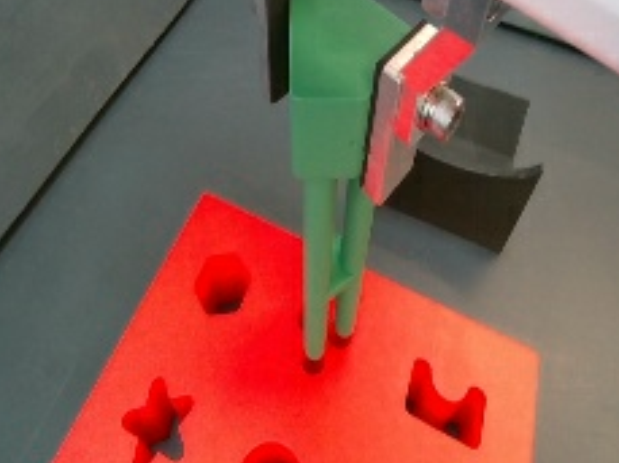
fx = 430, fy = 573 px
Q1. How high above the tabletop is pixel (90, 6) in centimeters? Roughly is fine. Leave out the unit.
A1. 5

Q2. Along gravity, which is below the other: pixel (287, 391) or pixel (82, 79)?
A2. pixel (82, 79)

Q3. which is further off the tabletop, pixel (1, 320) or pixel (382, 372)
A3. pixel (382, 372)

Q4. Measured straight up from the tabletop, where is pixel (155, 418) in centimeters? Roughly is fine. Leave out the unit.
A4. 3

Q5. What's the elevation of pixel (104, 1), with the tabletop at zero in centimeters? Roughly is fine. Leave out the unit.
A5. 5

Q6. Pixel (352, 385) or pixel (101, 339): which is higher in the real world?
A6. pixel (352, 385)

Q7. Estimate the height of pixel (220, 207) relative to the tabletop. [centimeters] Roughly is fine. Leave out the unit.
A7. 5

